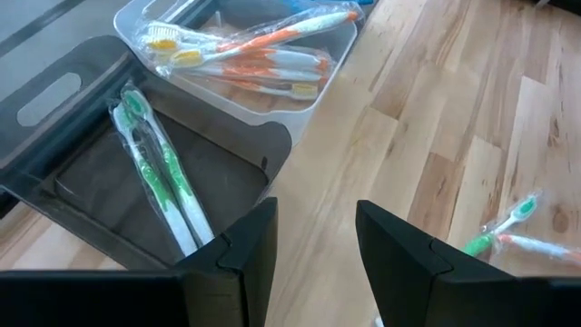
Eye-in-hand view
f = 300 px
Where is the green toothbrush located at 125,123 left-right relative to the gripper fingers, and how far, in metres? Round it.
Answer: 0.17 metres left
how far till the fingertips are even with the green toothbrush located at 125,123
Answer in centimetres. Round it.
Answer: 18 centimetres
